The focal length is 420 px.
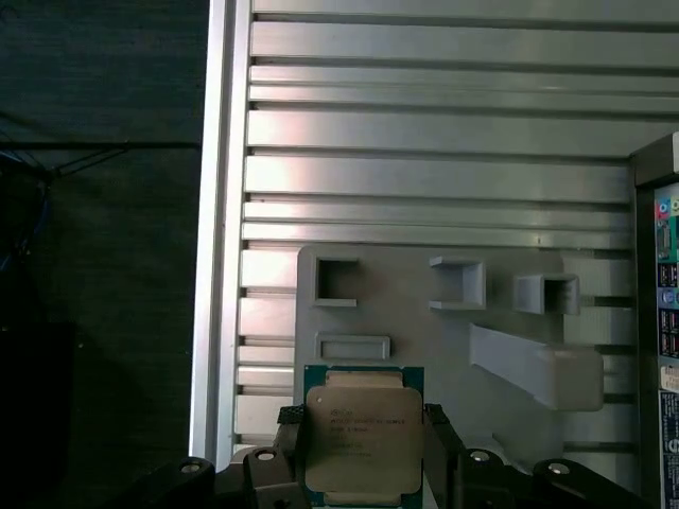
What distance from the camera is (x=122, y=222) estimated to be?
1208 millimetres

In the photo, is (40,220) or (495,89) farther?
(40,220)

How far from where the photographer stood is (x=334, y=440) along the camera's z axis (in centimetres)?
15.2

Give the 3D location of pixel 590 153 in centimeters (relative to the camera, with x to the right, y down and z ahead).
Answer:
(21.6, -9.0, 35.5)

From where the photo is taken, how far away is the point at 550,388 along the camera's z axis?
201 millimetres

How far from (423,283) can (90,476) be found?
1246mm

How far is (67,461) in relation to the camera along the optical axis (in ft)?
3.774

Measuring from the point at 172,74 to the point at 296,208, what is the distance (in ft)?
3.683

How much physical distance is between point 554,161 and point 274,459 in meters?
0.349

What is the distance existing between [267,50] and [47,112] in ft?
3.989

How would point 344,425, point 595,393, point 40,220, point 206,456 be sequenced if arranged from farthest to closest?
point 40,220 > point 206,456 > point 595,393 > point 344,425

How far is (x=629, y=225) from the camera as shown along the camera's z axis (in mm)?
352

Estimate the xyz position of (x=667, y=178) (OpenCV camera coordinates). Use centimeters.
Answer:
(24.7, -6.0, 31.1)

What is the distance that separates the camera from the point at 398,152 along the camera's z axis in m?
0.358

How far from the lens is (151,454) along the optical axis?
3.790 ft

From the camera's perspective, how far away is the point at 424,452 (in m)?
0.146

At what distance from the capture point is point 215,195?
353 millimetres

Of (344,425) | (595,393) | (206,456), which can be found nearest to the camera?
(344,425)

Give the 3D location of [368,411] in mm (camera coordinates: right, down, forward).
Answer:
(11, 56, 153)

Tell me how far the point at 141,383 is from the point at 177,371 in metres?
0.105

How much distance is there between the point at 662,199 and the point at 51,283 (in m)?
1.381

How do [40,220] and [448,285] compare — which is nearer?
[448,285]

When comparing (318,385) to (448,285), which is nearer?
(318,385)
